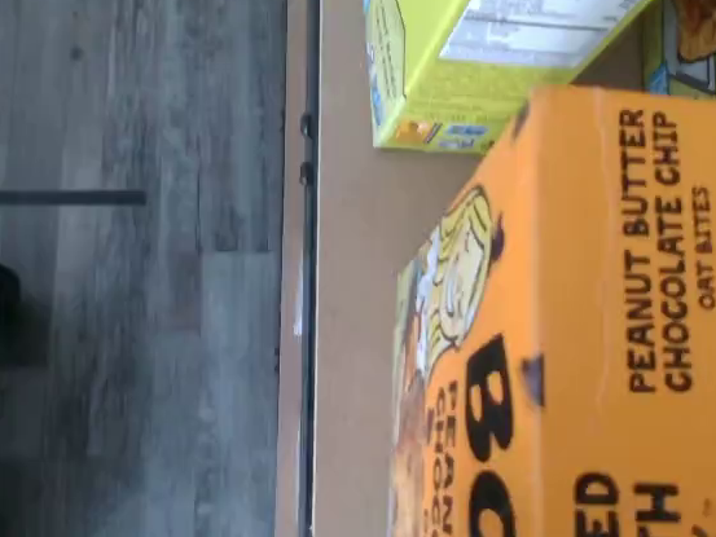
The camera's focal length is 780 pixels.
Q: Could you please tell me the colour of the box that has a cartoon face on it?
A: The box with the cartoon face is orange.
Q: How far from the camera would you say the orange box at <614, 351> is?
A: 11.9 cm
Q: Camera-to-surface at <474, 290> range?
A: 15.3 cm
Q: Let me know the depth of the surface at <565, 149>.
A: 12.7 cm
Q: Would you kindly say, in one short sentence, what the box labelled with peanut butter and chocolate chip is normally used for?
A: It is normally used for packaging and storing oat bites, a snack food.
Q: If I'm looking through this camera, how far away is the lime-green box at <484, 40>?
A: 20.6 cm
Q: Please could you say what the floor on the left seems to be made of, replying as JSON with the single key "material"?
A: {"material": "wood or wood-look planks"}
